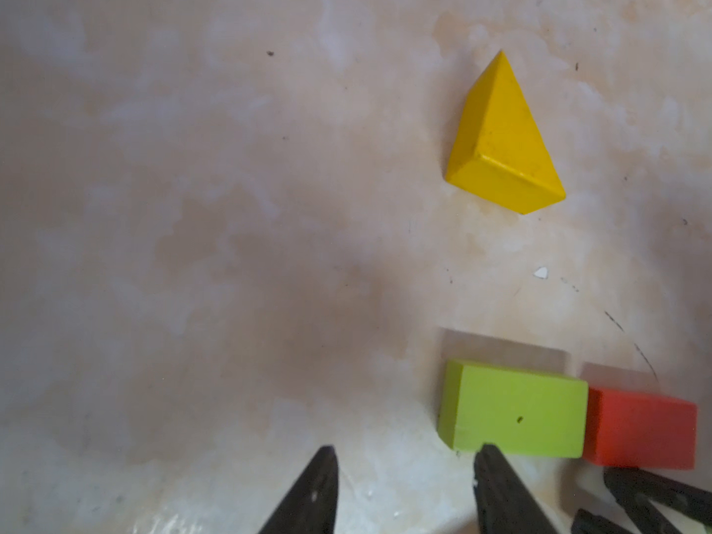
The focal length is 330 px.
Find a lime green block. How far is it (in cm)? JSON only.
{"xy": [520, 410], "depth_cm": 13.1}
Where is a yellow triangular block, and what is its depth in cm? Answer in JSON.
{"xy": [500, 165], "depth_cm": 12.0}
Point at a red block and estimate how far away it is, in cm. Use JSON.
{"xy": [642, 427], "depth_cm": 14.8}
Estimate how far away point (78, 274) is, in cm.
10.5
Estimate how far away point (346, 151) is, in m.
0.133
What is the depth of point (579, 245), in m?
0.163
